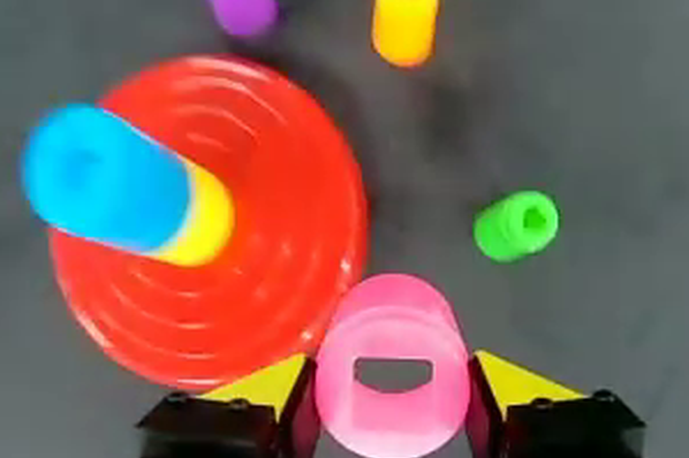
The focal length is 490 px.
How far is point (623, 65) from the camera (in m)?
0.27
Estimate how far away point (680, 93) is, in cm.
27.4
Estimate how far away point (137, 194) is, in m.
0.13
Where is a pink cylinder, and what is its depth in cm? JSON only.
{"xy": [392, 316], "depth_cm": 10.8}
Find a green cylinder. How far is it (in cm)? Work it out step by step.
Location: (515, 229)
Edges: (503, 199), (531, 254)
Apparent size = √((531 - 503)² + (254 - 199)²) = 62 px
Physical size ≈ 2.6 cm
Depth = focal length × physical size / apparent size = 490 × 2.6 / 62 = 20.5 cm
